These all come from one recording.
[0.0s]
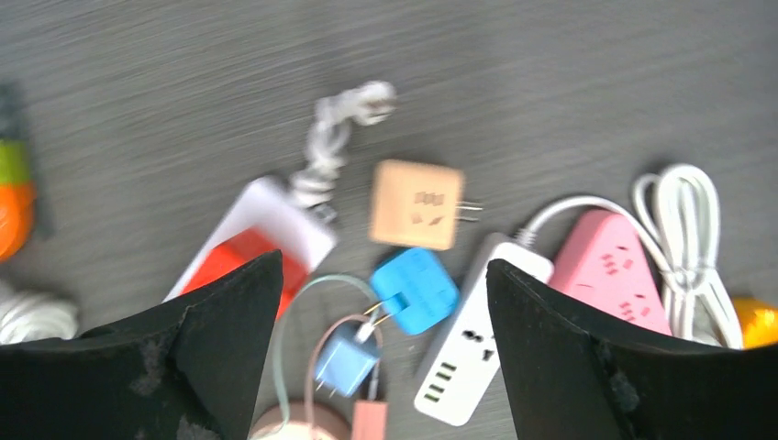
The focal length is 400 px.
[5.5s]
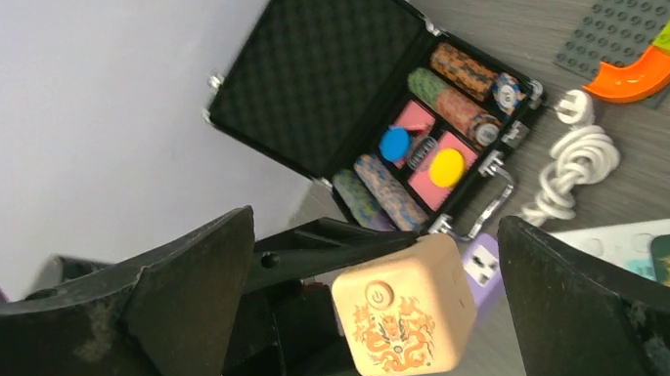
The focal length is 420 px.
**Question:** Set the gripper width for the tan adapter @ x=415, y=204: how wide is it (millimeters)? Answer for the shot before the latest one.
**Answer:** 61 mm or so.

